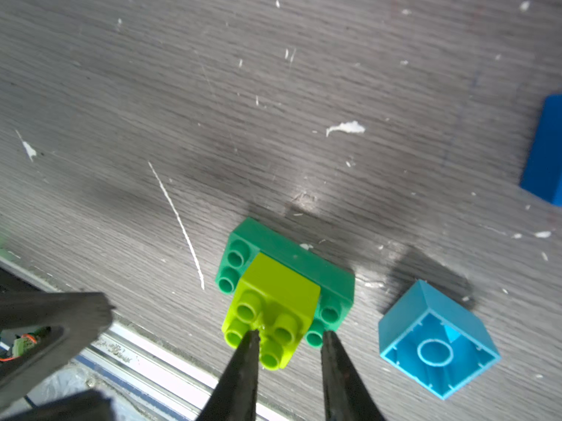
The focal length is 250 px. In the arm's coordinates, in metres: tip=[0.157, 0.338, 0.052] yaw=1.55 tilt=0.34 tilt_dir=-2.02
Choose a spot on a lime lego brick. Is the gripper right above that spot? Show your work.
Lime lego brick: at (274, 302)
Going straight down, the gripper lands at: (298, 338)
Offset right in the picture ≈ -0.010 m
Offset up in the picture ≈ 0.011 m
Picture right, in the arm's axes = (cos(yaw), sin(yaw)) = (cos(1.55), sin(1.55)) = (0.021, 1.000)
Picture up, in the arm's axes = (-sin(yaw), cos(yaw)) = (-1.000, 0.021)
Move = offset right × picture right + offset up × picture up = -0.010 × (0.021, 1.000) + 0.011 × (-1.000, 0.021) = (-0.011, -0.010) m
New position = tip + move = (0.157, 0.338) + (-0.011, -0.010) = (0.146, 0.328) m
Length of the move = √((-0.011)² + (-0.010)²) = 0.015 m
Lined up (within 0.02 m)? 0.015 < 0.02, so yes
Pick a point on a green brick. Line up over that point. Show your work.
Green brick: at (252, 239)
Going straight down, the gripper lands at: (298, 338)
Offset right in the picture ≈ -0.031 m
Offset up in the picture ≈ 0.024 m
Picture right, in the arm's axes = (cos(yaw), sin(yaw)) = (cos(1.55), sin(1.55)) = (0.021, 1.000)
Picture up, in the arm's axes = (-sin(yaw), cos(yaw)) = (-1.000, 0.021)
Move = offset right × picture right + offset up × picture up = -0.031 × (0.021, 1.000) + 0.024 × (-1.000, 0.021) = (-0.025, -0.030) m
New position = tip + move = (0.157, 0.338) + (-0.025, -0.030) = (0.132, 0.308) m
Length of the move = √((-0.025)² + (-0.030)²) = 0.039 m
Lined up before the move (within 0.02 m)? 0.039 ≥ 0.02, so no
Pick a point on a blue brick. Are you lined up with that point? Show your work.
Blue brick: at (435, 341)
Going straight down, the gripper lands at: (298, 338)
Offset right in the picture ≈ 0.053 m
Offset up in the picture ≈ -0.008 m
Picture right, in the arm's axes = (cos(yaw), sin(yaw)) = (cos(1.55), sin(1.55)) = (0.021, 1.000)
Picture up, in the arm's axes = (-sin(yaw), cos(yaw)) = (-1.000, 0.021)
Move = offset right × picture right + offset up × picture up = 0.053 × (0.021, 1.000) + (-0.008) × (-1.000, 0.021) = (0.009, 0.053) m
New position = tip + move = (0.157, 0.338) + (0.009, 0.053) = (0.166, 0.391) m
Length of the move = √(0.009² + 0.053²) = 0.054 m
Lined up (within 0.02 m)? 0.054 ≥ 0.02, so no
